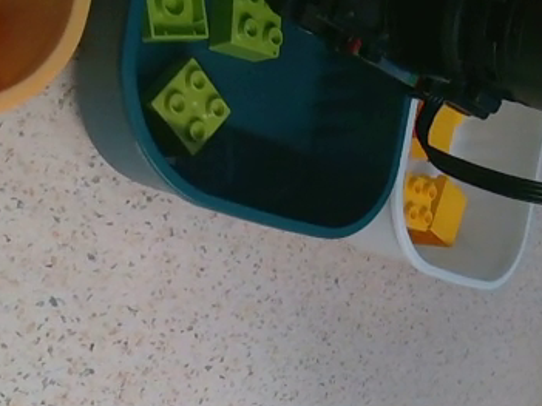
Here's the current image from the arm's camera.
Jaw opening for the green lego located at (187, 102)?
3.3cm
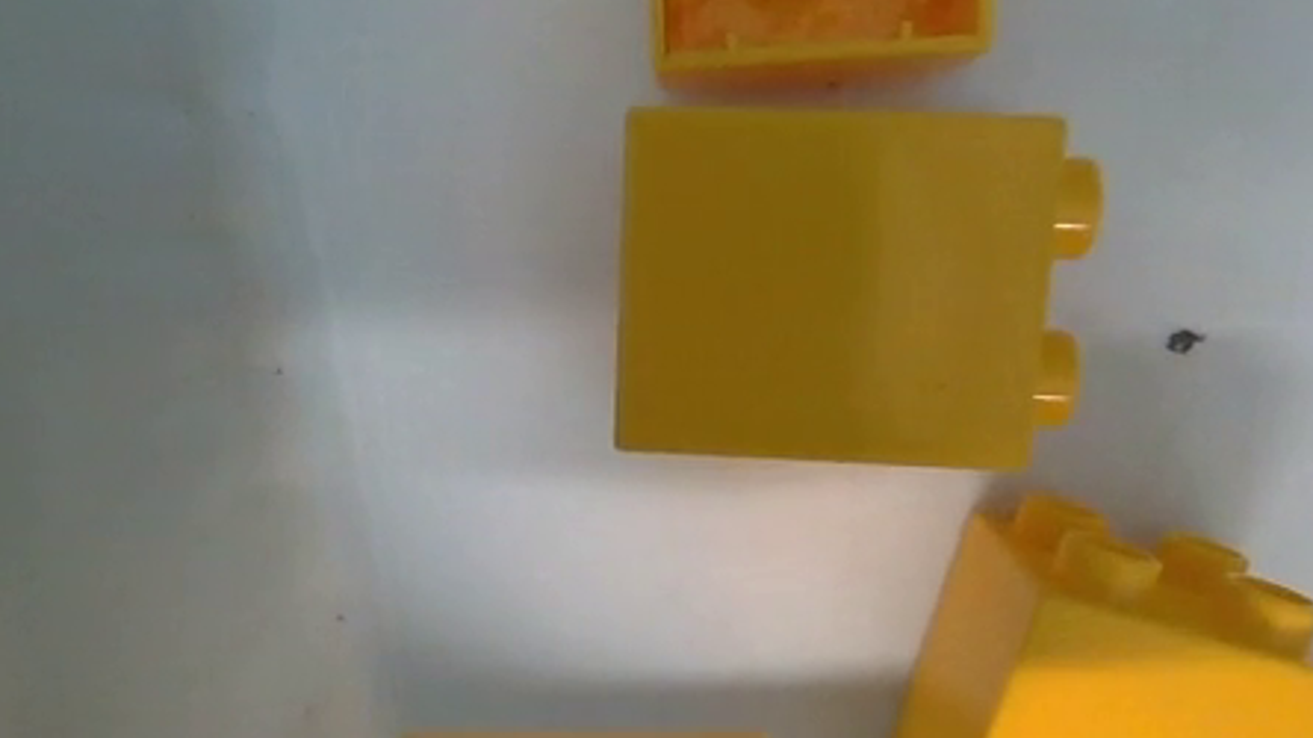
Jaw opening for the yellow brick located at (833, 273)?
3.8cm
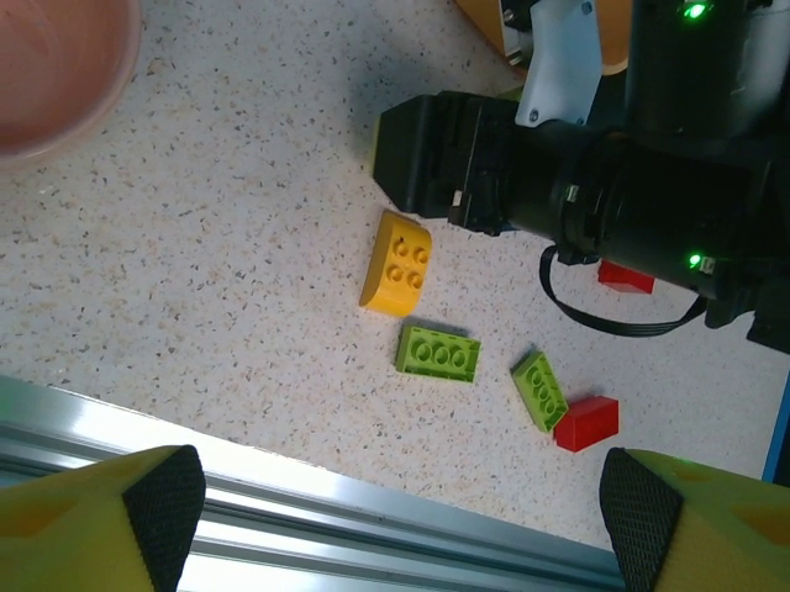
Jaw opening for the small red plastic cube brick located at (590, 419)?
3.7cm
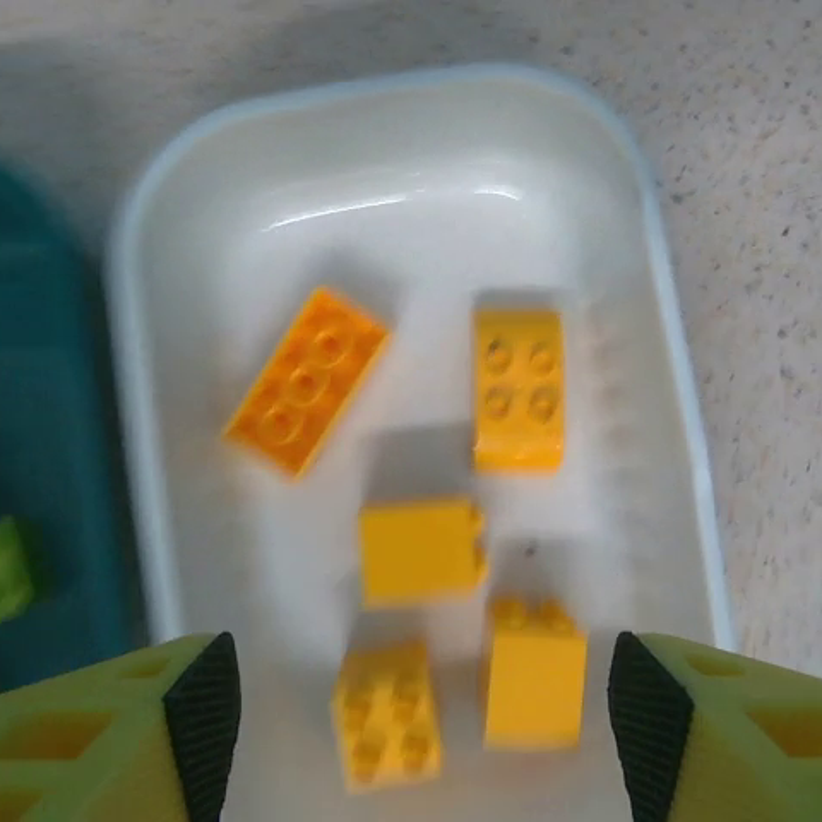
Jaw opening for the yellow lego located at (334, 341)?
3.2cm
